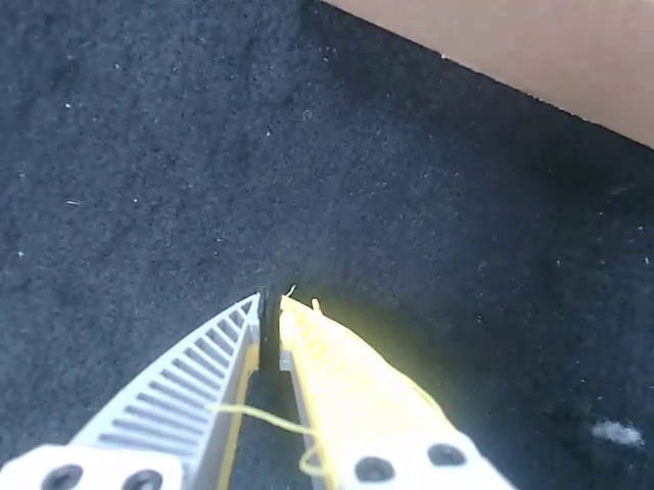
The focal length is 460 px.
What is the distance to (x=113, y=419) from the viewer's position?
0.271 ft

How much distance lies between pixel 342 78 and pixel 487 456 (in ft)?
0.387

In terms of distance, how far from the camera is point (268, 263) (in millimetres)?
135

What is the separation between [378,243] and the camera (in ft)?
0.449

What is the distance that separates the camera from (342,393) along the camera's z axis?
9.1 cm

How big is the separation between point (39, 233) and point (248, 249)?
60mm

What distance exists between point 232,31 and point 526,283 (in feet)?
0.382

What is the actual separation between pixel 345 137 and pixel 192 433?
9.2 centimetres

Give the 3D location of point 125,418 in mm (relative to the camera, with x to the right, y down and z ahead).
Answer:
(-34, 32, 83)

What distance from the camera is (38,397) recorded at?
0.425 ft

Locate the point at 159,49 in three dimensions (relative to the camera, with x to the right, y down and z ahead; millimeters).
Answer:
(-47, -57, 141)

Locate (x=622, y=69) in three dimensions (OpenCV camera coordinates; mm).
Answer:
(78, -43, 117)

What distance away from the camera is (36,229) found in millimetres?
134

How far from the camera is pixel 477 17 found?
4.77 inches

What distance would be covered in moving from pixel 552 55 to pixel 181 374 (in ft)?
0.396

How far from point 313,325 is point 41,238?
83 millimetres

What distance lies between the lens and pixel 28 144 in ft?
0.447

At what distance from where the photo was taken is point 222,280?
0.440 feet
